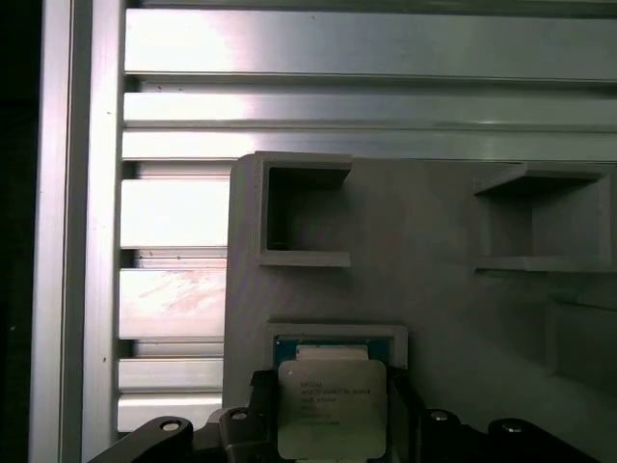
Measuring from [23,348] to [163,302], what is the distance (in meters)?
0.068

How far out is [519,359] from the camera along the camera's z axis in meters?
0.167

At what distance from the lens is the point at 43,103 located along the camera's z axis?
6.72 inches

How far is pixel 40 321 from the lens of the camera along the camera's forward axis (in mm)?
166

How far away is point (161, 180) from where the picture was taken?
172 mm

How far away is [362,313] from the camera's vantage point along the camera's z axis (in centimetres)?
16.5

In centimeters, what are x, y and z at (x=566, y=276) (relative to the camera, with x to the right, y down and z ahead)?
(11.7, 1.8, 17.0)

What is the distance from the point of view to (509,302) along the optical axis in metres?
0.168

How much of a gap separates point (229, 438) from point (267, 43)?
0.163 metres

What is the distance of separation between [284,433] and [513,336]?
107mm

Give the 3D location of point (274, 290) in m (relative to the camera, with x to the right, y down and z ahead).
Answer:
(-0.014, 0.024, 0.164)

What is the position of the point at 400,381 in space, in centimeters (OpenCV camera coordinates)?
(3.5, 5.5, 14.3)

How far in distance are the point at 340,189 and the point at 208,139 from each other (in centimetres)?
6.5

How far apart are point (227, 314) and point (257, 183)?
0.063 metres

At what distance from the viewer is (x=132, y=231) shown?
17.1 centimetres

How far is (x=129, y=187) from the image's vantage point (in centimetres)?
17.2

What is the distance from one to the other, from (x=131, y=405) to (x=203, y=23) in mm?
176

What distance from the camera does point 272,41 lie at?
178 millimetres
